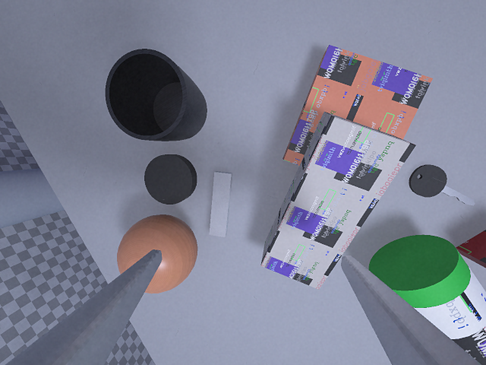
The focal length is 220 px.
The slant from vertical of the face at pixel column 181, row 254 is 28 deg.
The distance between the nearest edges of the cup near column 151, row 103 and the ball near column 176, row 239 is 6.5 centimeters.
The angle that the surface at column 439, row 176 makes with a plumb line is 90 deg.
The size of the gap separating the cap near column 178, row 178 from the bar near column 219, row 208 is 1.9 centimeters.
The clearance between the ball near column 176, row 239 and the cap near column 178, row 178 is 1.0 centimeters.
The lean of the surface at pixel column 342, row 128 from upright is 76 deg.
